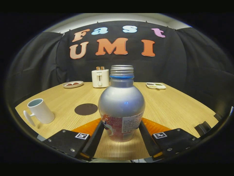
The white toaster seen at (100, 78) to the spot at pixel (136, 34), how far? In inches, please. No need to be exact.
approximately 31 inches
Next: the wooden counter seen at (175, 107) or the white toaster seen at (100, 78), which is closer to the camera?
the wooden counter
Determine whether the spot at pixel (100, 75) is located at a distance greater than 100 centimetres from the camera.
no
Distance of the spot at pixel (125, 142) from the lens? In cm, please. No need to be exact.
approximately 15 centimetres
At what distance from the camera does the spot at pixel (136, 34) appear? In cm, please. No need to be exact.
approximately 73 centimetres
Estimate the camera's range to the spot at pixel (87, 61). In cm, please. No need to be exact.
approximately 90 centimetres
